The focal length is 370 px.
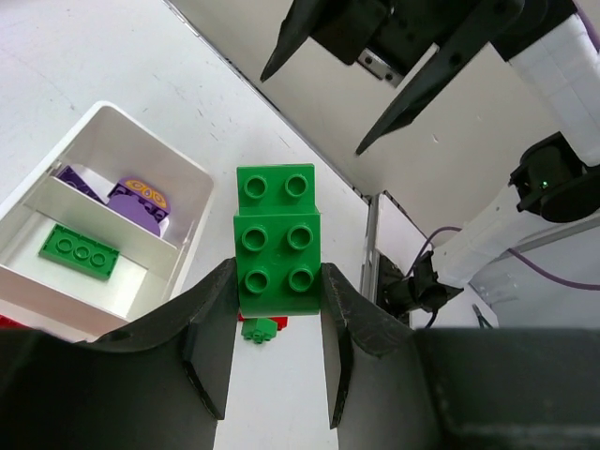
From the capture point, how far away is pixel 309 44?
73.1 centimetres

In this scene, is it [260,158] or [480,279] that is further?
[480,279]

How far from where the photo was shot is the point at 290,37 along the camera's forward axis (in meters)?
0.22

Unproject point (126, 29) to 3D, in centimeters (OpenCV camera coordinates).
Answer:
(-25.0, -29.9, 54.6)

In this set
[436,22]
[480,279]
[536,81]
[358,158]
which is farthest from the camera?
[480,279]

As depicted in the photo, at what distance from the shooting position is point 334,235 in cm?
70.4

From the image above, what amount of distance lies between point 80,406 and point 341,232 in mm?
691

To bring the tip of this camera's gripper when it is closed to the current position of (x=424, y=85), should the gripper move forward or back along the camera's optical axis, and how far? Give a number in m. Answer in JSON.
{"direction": "forward", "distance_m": 0.080}

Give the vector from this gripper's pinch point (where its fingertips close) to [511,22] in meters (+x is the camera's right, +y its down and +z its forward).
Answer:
(0.132, -0.136, 0.061)

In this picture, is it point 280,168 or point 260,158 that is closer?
point 280,168

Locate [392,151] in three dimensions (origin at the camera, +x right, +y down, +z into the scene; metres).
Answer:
(0.229, -0.178, 0.849)

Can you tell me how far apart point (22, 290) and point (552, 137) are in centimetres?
57.8

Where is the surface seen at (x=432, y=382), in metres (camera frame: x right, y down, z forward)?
(0.014, 0.015, 0.037)

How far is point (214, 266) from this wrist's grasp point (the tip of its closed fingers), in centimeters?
34.2

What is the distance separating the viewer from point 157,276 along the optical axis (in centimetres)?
38.4

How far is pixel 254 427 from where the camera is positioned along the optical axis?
0.42 meters

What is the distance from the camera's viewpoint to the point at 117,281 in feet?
1.23

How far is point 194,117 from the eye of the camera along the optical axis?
0.57m

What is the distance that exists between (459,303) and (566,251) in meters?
0.30

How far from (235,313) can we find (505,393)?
0.379 feet

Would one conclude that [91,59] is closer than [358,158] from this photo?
Yes

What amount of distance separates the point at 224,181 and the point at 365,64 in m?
0.32

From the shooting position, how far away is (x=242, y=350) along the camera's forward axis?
0.45m

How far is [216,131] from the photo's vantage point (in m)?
0.59

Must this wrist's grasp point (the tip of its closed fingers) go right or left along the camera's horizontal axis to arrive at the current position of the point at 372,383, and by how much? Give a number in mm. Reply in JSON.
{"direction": "right", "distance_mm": 16}

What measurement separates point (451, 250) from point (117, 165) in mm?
492

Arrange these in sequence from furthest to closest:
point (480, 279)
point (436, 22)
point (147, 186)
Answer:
point (480, 279), point (147, 186), point (436, 22)
